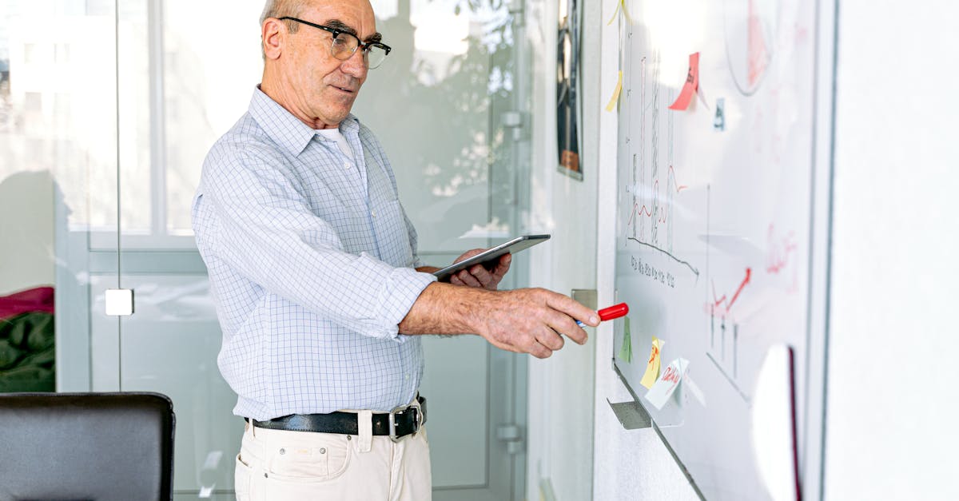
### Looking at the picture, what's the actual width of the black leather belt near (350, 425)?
Around 0.1 ft, I'd say.

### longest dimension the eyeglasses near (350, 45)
0.6 ft.

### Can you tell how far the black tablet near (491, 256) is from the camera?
That's 6.2 ft.

